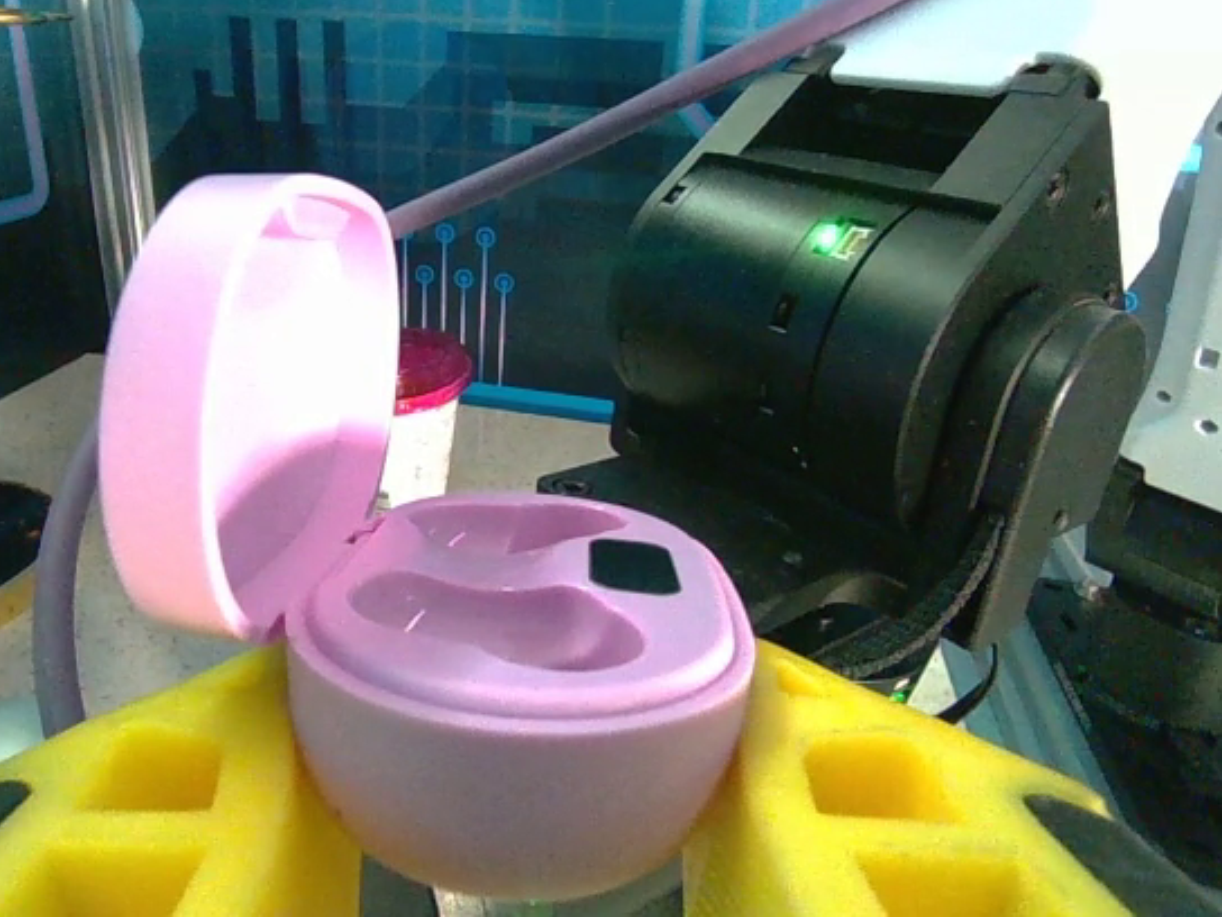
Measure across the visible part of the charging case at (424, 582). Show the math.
Real span ≈ 5.8 cm
Edges: (130, 274), (678, 848)
Apparent span = √((678 - 130)² + (848 - 274)²) = 794 px
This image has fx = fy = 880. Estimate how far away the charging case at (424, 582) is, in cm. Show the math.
Depth = focal length × real span / apparent span = 880 × 5.8 / 794 = 6.4 cm
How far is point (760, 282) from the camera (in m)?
0.147
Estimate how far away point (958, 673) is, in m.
0.456
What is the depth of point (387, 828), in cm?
6.2
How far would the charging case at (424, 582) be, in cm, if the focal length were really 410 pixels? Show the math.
Depth = focal length × real span / apparent span = 410 × 5.8 / 794 = 3.0 cm
